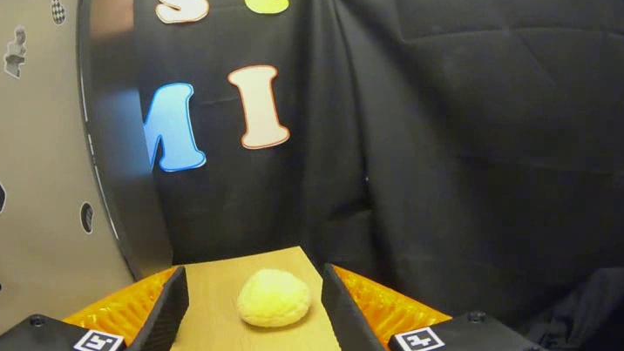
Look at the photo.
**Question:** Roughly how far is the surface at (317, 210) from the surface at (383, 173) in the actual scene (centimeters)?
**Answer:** 27.9 centimeters

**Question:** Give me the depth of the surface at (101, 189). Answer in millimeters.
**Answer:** 310 millimeters

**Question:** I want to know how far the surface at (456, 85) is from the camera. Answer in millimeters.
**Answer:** 616 millimeters

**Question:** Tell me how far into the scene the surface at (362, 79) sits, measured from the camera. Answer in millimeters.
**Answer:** 820 millimeters

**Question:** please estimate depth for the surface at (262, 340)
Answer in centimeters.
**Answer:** 51.1 centimeters

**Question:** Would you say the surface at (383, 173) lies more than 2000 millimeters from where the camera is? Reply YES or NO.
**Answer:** NO

